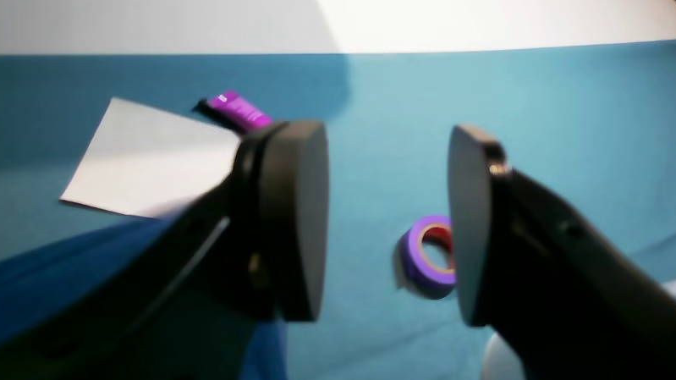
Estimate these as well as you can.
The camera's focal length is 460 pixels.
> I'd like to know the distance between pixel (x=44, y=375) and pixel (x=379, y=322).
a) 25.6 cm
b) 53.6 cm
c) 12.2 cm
a
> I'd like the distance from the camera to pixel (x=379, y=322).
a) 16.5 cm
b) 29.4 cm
b
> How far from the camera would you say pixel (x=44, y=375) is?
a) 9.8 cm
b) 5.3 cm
b
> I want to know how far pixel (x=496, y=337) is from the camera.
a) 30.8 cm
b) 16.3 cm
a
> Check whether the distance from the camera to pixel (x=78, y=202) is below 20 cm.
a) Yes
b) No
b
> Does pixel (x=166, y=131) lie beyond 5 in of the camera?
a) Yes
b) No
a
